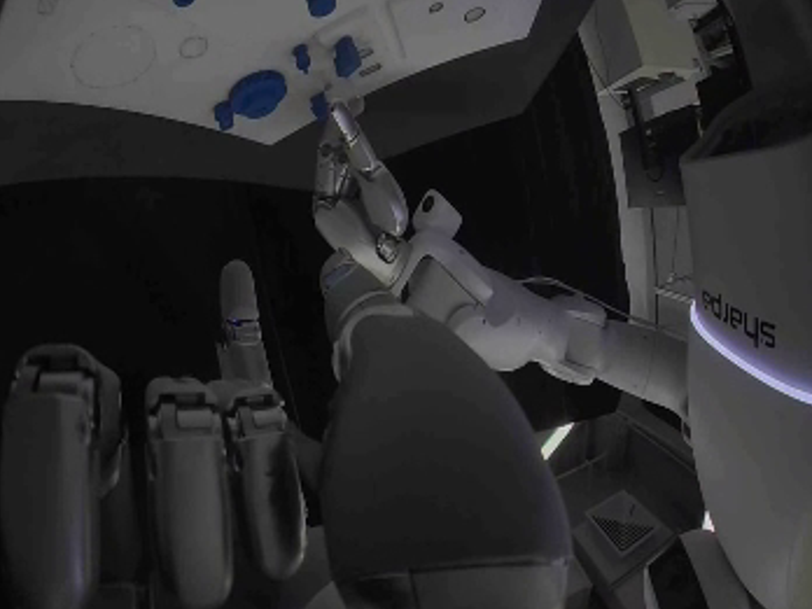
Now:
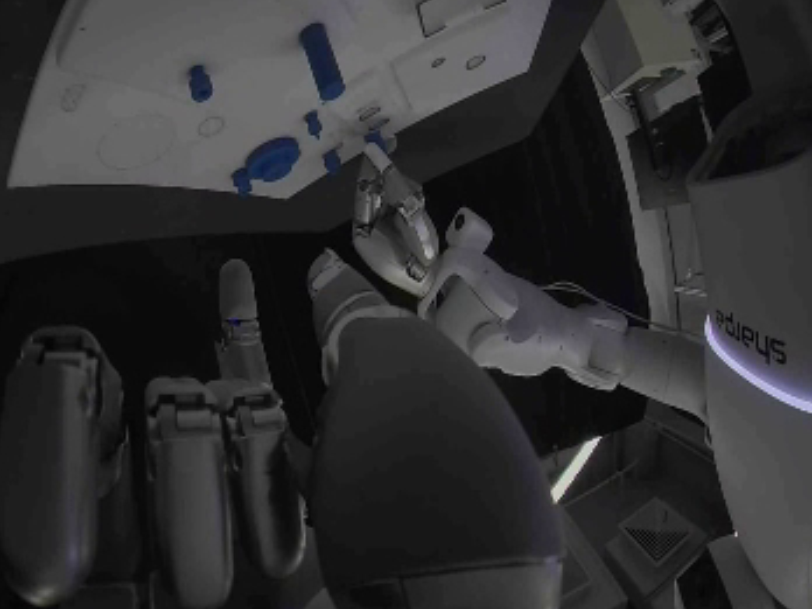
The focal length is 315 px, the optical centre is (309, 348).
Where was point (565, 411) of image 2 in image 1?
[540, 394]
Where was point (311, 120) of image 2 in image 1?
[300, 54]
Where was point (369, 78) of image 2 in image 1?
[363, 15]
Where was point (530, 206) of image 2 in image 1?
[518, 187]
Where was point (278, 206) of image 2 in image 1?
[261, 152]
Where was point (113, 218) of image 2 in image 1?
[86, 145]
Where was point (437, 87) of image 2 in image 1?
[433, 37]
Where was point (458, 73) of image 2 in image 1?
[456, 25]
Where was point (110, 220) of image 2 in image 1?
[84, 148]
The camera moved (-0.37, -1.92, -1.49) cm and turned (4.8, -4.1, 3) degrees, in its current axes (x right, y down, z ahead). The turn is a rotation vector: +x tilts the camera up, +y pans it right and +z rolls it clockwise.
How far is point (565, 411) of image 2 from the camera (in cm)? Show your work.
Same point in image 1: (540, 394)
Lens distortion: too large to triangulate
Depth ≈ 108.3 cm
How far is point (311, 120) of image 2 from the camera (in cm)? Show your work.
Same point in image 1: (300, 54)
Lens distortion: too large to triangulate
Depth ≈ 27.1 cm
